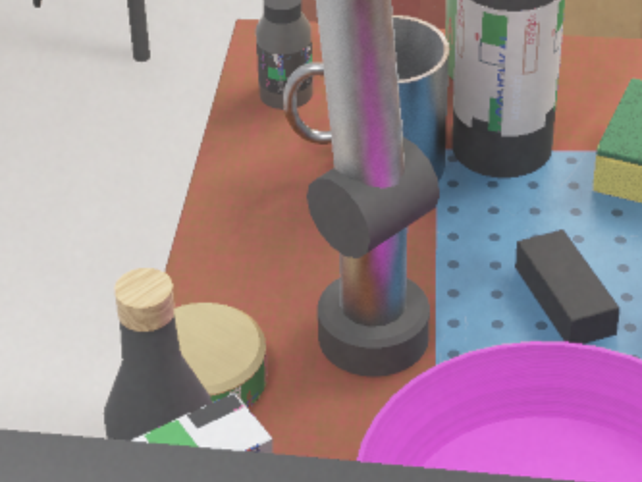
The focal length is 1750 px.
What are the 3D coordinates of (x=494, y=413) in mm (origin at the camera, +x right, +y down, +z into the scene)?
(110, 110, 1123)

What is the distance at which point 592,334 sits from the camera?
117.7 centimetres

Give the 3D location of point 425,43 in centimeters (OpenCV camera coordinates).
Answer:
(7.7, -14.5, 128.7)

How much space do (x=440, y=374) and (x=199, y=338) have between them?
161 mm

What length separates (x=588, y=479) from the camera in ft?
3.57

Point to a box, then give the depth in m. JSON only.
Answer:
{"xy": [567, 288], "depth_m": 1.183}

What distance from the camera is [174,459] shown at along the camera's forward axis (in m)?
0.49

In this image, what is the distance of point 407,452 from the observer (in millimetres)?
1090

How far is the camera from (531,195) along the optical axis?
129.6 centimetres

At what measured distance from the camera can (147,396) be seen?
922mm

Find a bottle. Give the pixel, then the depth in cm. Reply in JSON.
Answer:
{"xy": [282, 47], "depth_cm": 134.1}

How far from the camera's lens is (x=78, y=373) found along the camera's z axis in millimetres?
2283

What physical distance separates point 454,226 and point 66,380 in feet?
3.63

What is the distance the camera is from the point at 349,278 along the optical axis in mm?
1129

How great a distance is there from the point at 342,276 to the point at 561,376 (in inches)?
6.06
